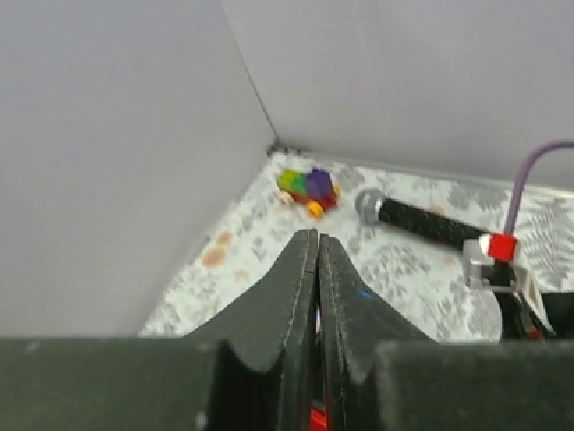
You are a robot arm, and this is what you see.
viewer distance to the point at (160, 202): 87 centimetres
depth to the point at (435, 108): 83 centimetres
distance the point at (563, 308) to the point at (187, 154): 63 centimetres
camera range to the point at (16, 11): 63 centimetres
